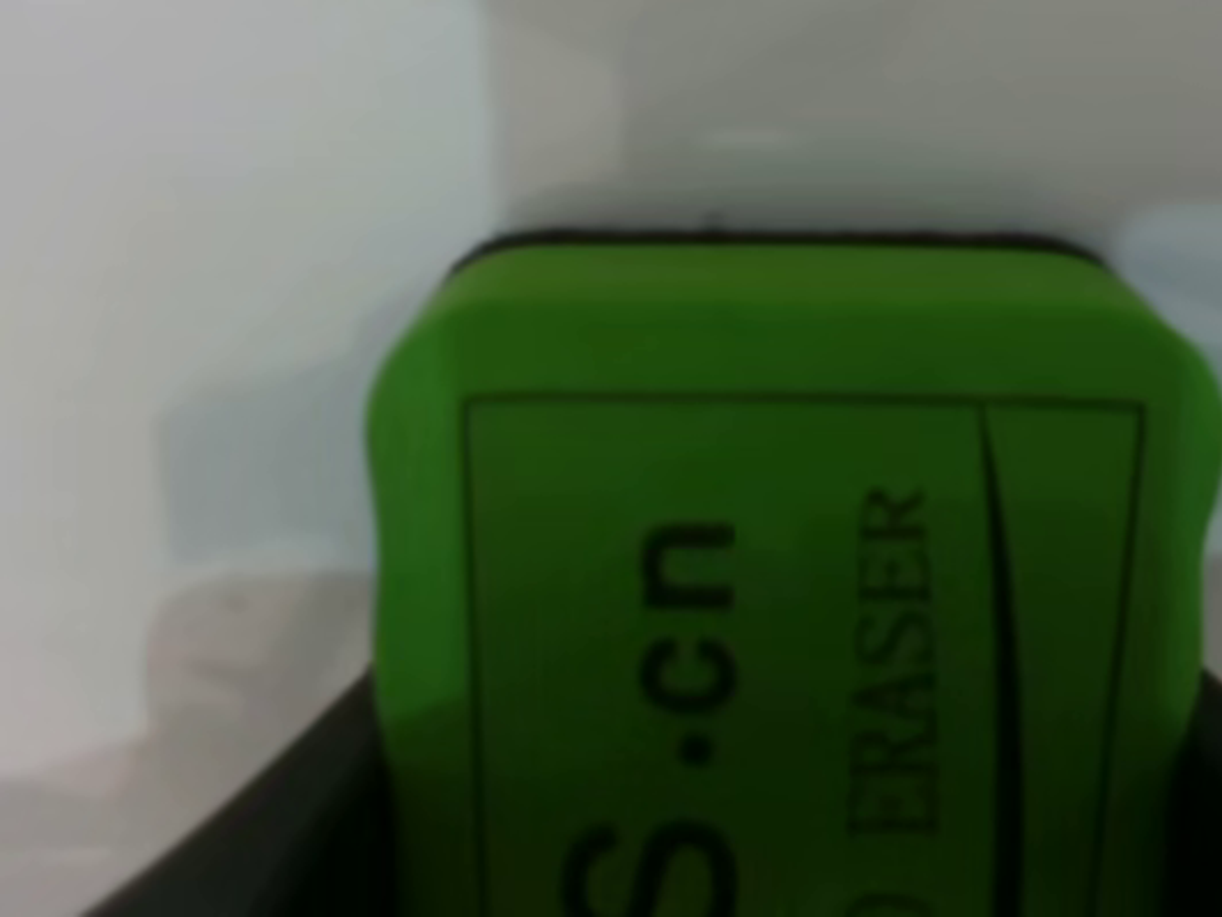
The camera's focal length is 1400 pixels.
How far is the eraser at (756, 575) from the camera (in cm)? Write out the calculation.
Actual size ≈ 5.6 cm
Edges: (380, 575), (1202, 575)
Size in the image = 1202 − 380 = 822 px
Depth = focal length × actual size / size in the image = 1400 × 5.6 / 822 = 9.5 cm
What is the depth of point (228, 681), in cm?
12.2
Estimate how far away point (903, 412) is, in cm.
9.2
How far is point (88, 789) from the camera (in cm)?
12.6
